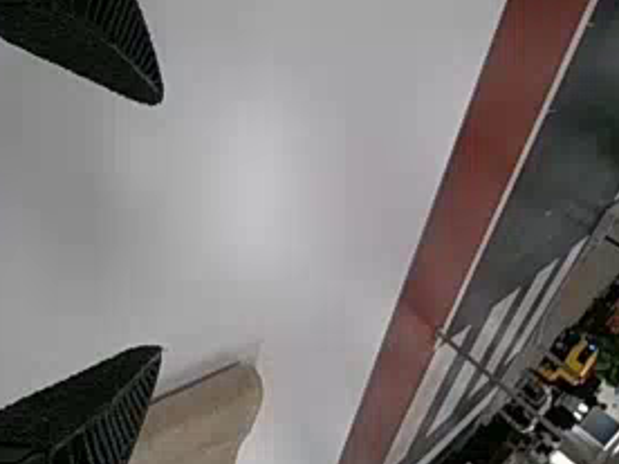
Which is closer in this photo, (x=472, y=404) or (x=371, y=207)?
(x=371, y=207)

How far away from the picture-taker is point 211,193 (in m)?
0.332

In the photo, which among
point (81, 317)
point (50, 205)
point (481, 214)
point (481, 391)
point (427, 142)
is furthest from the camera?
point (481, 391)

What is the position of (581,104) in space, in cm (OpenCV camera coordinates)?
(184.1, -86.5, 309.7)

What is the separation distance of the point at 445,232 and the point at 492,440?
635.8cm

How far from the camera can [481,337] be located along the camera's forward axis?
15.030 feet

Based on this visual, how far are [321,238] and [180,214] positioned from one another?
15.4cm

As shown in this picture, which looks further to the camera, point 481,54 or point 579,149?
point 579,149

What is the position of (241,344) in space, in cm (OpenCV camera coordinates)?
(-6.1, 10.3, 45.6)

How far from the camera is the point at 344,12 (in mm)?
316

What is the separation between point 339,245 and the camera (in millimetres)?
471

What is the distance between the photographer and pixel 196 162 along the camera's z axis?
309 mm

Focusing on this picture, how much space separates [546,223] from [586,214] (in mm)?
1257

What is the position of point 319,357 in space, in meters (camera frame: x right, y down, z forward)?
(0.013, 0.148, 0.576)

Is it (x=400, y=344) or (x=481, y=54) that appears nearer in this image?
(x=481, y=54)

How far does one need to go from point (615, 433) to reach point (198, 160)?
10.007 meters

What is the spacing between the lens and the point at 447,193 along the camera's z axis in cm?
251.0

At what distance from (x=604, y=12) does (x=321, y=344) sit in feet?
9.700

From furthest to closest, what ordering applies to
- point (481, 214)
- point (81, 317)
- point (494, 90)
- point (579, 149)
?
point (579, 149)
point (481, 214)
point (494, 90)
point (81, 317)

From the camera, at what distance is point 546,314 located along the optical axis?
6.335 metres

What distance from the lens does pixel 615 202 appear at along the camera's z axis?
5570 millimetres

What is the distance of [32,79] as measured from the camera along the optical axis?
226mm

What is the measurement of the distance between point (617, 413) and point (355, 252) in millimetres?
9855
